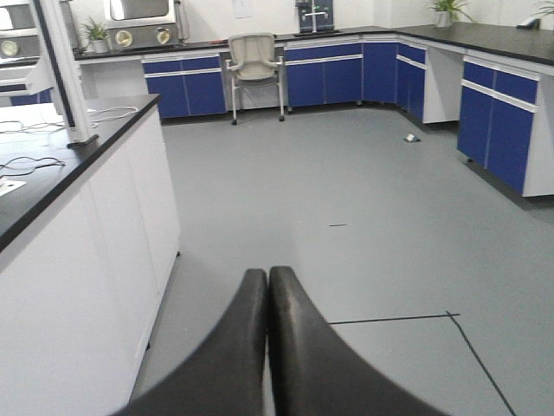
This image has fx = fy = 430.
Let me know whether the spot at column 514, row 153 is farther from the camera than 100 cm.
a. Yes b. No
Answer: a
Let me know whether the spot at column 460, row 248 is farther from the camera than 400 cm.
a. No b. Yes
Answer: a
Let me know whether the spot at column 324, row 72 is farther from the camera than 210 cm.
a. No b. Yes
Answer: b
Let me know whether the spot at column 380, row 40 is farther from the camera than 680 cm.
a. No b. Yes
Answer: a
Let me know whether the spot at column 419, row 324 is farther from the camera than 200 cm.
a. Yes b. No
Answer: b
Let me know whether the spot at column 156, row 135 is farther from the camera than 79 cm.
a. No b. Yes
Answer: b
